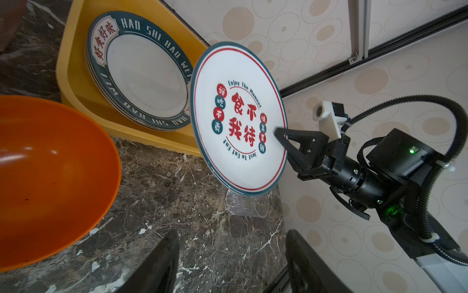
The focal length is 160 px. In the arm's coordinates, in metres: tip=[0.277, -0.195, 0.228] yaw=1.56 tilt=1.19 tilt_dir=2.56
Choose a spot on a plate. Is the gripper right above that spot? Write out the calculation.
Plate: pixel (238, 114)
Going straight down, the gripper lands at: (93, 235)
Offset right in the image: about 0.073 m
Offset up in the image: about 0.142 m
Image right, in the arm's axes = (cos(yaw), sin(yaw)) = (cos(1.56), sin(1.56)) = (0.011, 1.000)
Image up, in the arm's axes = (-sin(yaw), cos(yaw)) = (-1.000, 0.011)
Move = offset right * image right + offset up * image up = 0.073 * (0.011, 1.000) + 0.142 * (-1.000, 0.011) = (-0.141, 0.075) m
Goal = tip + move = (0.277, -0.195) + (-0.141, 0.075) = (0.136, -0.120) m
Length of the move = sqrt((-0.141)^2 + 0.075^2) = 0.160 m
Lined up (within 0.02 m)? 0.160 >= 0.02, so no
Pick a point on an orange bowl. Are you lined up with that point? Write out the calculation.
Orange bowl: pixel (61, 160)
Going straight down, the gripper lands at: (93, 235)
Offset right in the image: about -0.062 m
Offset up in the image: about 0.066 m
Image right, in the arm's axes = (cos(yaw), sin(yaw)) = (cos(1.56), sin(1.56)) = (0.011, 1.000)
Image up, in the arm's axes = (-sin(yaw), cos(yaw)) = (-1.000, 0.011)
Move = offset right * image right + offset up * image up = -0.062 * (0.011, 1.000) + 0.066 * (-1.000, 0.011) = (-0.067, -0.061) m
Goal = tip + move = (0.277, -0.195) + (-0.067, -0.061) = (0.210, -0.256) m
Length of the move = sqrt((-0.067)^2 + (-0.061)^2) = 0.091 m
Lined up (within 0.02 m)? 0.091 >= 0.02, so no
